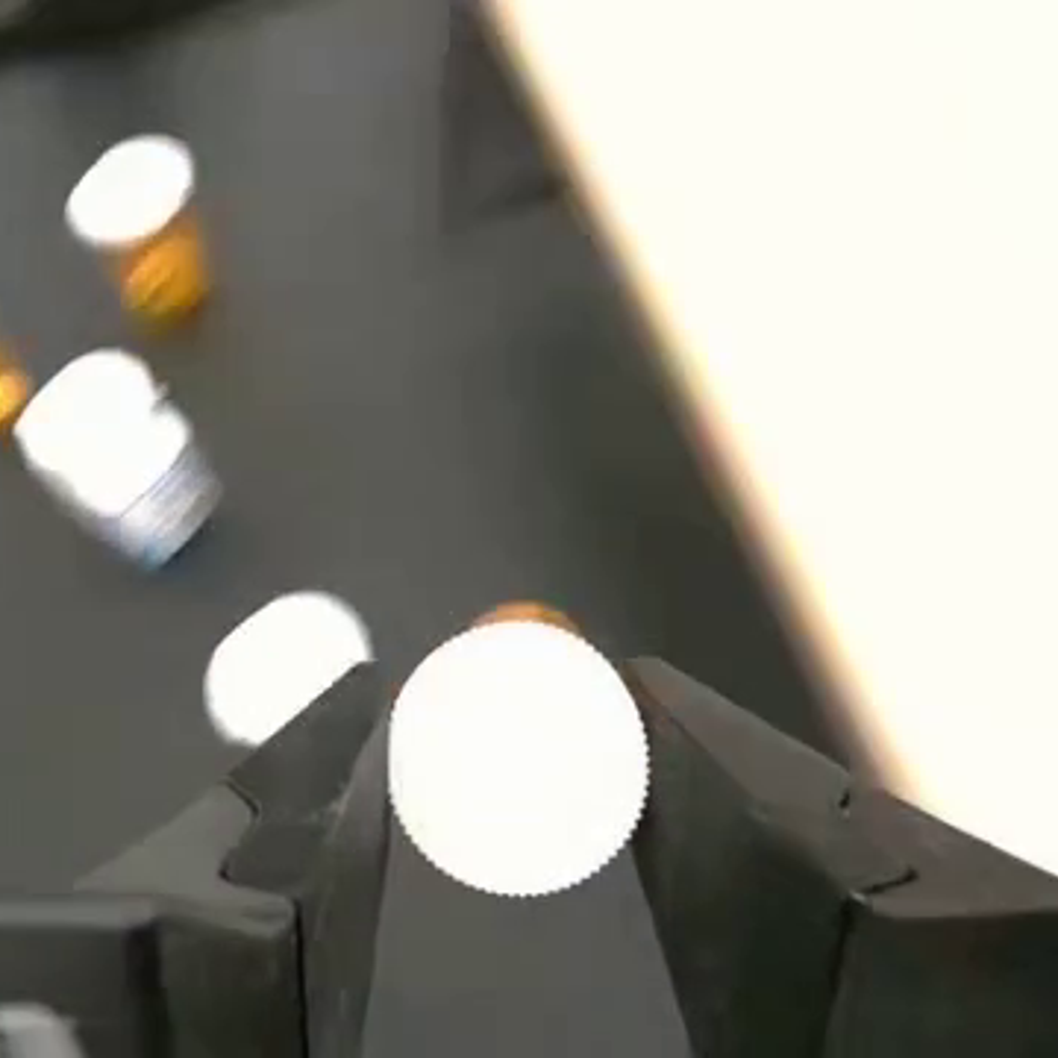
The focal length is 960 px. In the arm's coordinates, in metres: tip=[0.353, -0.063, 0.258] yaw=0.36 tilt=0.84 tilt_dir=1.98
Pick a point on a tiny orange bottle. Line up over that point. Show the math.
Tiny orange bottle: pixel (515, 756)
Where the gripper would land: (499, 694)
Error right in the image ≈ 0.001 m
Error up in the image ≈ -0.011 m
Image right, in the arm's axes = (cos(yaw), sin(yaw)) = (cos(0.36), sin(0.36)) = (0.936, 0.352)
Image up, in the arm's axes = (-sin(yaw), cos(yaw)) = (-0.352, 0.936)
Move = error right * image right + error up * image up = 0.001 * (0.936, 0.352) + (-0.011) * (-0.352, 0.936) = (0.005, -0.010) m
Goal = tip + move = (0.353, -0.063) + (0.005, -0.010) = (0.358, -0.073) m
Length of the move = sqrt(0.005^2 + (-0.010)^2) = 0.011 m
Already lined up (within 0.02 m)? 0.011 < 0.02, so yes
